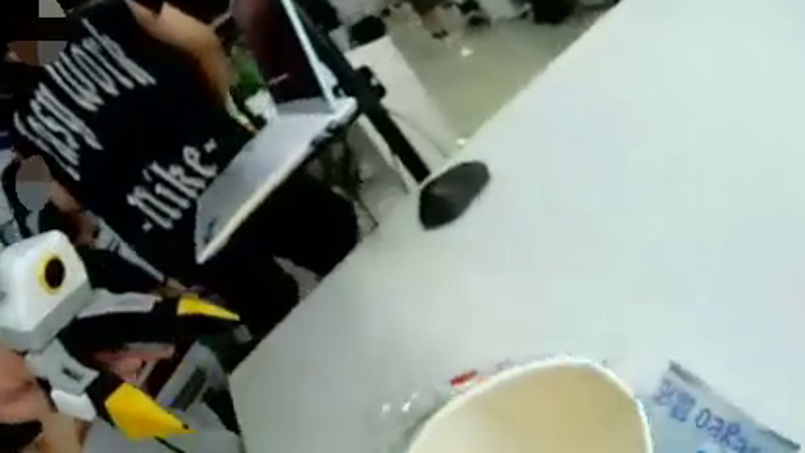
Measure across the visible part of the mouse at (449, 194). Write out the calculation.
True size ≈ 9.2 cm
Edges: (419, 209), (491, 175)
Apparent size = √((491 - 419)² + (209 - 175)²) = 80 px
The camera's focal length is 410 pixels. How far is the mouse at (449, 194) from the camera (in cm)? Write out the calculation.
Distance = focal length × true size / apparent size = 410 × 9.2 / 80 = 47.1 cm
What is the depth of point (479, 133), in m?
0.554
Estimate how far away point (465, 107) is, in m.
2.402
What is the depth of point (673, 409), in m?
0.169
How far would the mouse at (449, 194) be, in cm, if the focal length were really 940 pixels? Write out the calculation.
Distance = focal length × true size / apparent size = 940 × 9.2 / 80 = 108.1 cm
